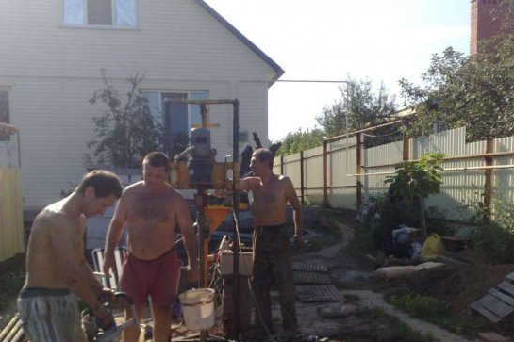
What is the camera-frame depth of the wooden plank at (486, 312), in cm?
669.5
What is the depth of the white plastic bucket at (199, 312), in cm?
489.8
